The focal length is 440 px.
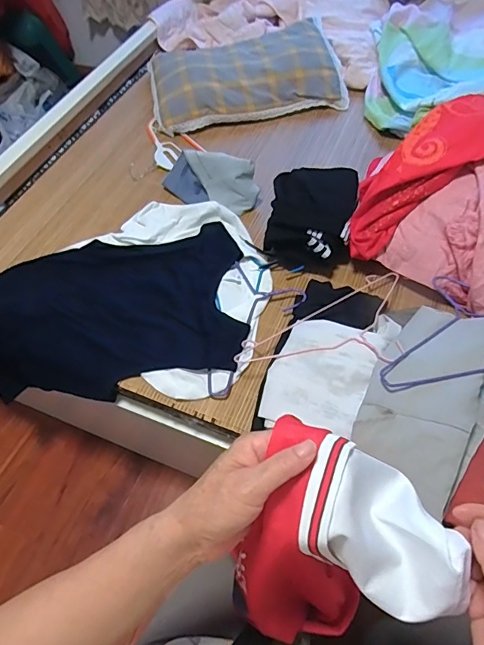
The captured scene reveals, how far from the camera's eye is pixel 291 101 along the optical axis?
1.204 metres

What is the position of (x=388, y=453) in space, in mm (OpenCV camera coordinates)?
(201, 179, 598)

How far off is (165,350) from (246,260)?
0.254m

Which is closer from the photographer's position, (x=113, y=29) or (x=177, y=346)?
(x=177, y=346)

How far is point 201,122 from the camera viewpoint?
46.26 inches

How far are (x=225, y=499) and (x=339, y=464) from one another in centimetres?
9.0

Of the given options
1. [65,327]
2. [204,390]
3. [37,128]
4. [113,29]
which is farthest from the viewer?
[113,29]

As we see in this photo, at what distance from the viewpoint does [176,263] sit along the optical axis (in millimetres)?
931

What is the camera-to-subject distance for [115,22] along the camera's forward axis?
179.2 cm

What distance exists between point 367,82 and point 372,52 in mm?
100

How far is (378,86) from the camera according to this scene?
4.019 feet

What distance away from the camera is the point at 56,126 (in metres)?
1.143

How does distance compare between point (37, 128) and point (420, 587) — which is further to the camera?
point (37, 128)

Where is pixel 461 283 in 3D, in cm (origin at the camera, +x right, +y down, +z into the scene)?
(40.8, -7.2, 81.5)

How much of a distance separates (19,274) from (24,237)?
121 millimetres

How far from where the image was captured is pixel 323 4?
52.39 inches

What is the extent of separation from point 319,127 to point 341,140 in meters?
0.082

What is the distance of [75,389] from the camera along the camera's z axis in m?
0.859

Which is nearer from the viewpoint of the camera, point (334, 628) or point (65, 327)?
point (334, 628)

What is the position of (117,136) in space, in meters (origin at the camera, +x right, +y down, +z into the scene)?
(-0.334, -0.503, 1.179)

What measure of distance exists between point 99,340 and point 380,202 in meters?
0.614

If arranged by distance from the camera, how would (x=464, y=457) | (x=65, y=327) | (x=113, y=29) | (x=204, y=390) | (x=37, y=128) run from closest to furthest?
(x=464, y=457) → (x=204, y=390) → (x=65, y=327) → (x=37, y=128) → (x=113, y=29)

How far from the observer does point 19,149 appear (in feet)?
3.483
